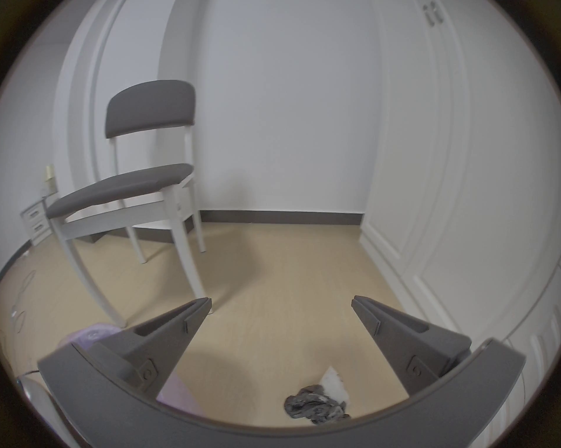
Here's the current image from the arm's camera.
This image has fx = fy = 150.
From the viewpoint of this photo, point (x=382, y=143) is 0.58 m away.
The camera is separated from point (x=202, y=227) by 0.96 m.
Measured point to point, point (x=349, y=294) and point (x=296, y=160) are 0.75 m apart.
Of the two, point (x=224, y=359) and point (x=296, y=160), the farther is point (x=296, y=160).
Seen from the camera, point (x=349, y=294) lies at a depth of 0.52 m.
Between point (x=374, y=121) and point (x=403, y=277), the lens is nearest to point (x=403, y=277).
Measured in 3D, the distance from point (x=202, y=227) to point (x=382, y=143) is 1.14 m.
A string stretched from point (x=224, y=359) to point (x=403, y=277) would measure 0.65 m.
